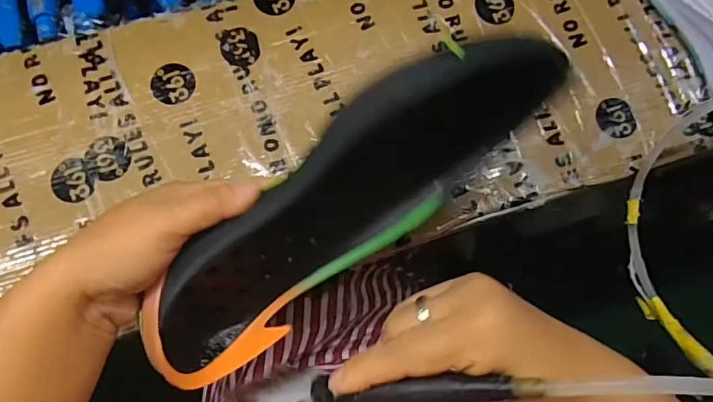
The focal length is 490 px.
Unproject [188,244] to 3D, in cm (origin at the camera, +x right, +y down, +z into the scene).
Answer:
(-8.7, 2.2, 25.2)

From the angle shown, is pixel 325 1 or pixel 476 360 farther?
pixel 325 1

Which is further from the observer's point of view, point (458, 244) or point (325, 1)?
point (458, 244)

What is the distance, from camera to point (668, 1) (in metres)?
0.407

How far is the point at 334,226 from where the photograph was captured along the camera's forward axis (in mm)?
296

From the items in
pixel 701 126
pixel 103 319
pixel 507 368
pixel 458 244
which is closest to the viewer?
pixel 507 368

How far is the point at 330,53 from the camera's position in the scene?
1.293 ft

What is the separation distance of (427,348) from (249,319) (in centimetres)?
14.1

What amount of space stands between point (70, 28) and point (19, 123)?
9.2 cm

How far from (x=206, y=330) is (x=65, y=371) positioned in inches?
2.95

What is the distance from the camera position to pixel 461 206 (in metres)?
0.375

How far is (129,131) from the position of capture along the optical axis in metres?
0.371

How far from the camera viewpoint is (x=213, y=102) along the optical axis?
1.247ft

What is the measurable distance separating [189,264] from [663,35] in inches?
16.34

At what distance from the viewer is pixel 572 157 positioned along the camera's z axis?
38.8cm

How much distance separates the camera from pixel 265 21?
396 millimetres

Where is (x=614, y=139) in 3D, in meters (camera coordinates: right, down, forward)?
(0.204, -0.049, 0.393)

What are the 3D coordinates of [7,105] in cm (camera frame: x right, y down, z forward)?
(-26.8, -7.3, 37.0)

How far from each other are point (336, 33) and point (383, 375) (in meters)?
0.282

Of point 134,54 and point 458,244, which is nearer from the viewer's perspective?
point 134,54

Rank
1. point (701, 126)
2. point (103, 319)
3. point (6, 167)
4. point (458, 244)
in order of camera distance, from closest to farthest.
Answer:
point (103, 319) → point (6, 167) → point (701, 126) → point (458, 244)

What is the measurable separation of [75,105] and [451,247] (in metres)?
0.839

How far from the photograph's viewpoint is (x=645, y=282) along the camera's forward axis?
39.8cm
